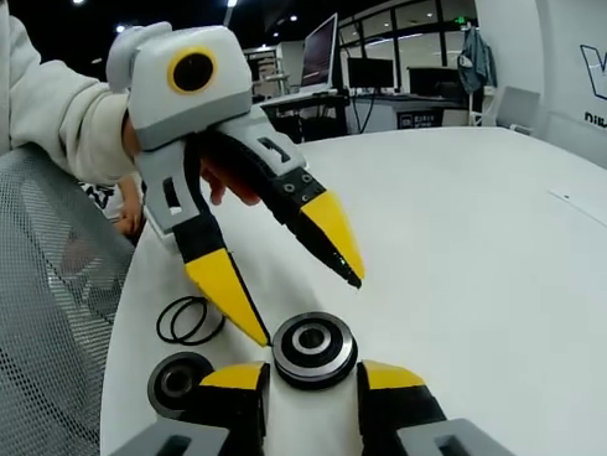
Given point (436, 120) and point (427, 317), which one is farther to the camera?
point (436, 120)

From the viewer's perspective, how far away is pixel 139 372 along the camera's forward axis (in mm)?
125

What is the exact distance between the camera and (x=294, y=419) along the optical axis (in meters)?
0.101

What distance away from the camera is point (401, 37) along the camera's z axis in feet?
10.324

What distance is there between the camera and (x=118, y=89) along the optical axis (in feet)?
0.367

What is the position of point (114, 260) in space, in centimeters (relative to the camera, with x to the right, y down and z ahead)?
(-21.7, 3.5, 24.2)

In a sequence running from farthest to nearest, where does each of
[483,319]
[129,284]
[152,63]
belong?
1. [129,284]
2. [483,319]
3. [152,63]

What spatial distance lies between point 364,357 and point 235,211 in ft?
0.769

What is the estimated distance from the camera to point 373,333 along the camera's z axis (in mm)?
140

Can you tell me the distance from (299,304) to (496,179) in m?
0.364

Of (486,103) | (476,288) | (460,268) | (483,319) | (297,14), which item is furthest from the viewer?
(297,14)

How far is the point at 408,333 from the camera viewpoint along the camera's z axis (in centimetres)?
13.6

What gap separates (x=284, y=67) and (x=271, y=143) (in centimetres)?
591.6

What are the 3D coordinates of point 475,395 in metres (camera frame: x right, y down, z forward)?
(0.088, 0.084, 0.091)

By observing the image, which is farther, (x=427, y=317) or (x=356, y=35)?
(x=356, y=35)

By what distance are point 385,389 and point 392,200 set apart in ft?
0.804

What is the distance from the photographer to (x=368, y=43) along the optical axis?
3790 mm

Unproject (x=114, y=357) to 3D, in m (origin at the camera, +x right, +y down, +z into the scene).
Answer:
(-0.135, 0.091, 0.134)

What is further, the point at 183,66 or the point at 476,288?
the point at 476,288

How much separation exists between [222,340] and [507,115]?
97.68 inches

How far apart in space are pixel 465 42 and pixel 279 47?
4.389 metres

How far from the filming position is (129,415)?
97 mm

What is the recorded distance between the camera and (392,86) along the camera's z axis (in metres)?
2.492
